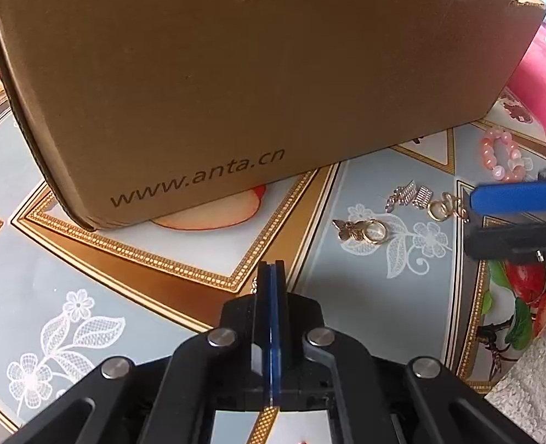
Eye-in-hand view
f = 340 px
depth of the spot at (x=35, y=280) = 0.116m.
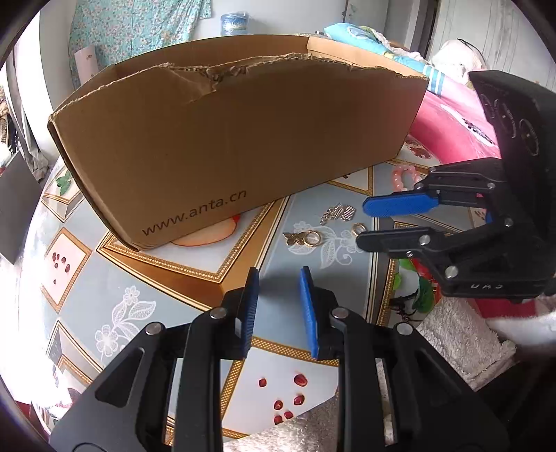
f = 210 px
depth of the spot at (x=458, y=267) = 0.079m.
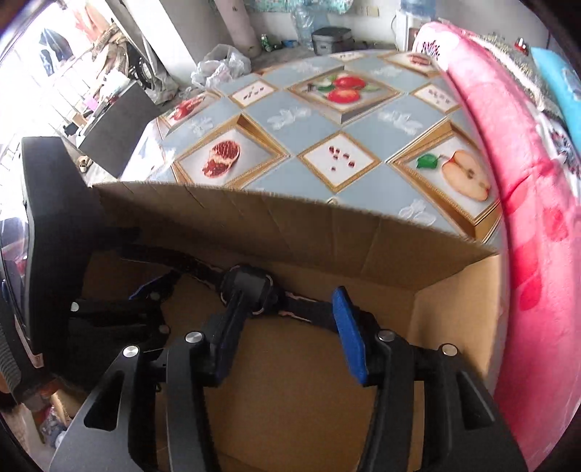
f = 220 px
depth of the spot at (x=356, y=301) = 0.171m.
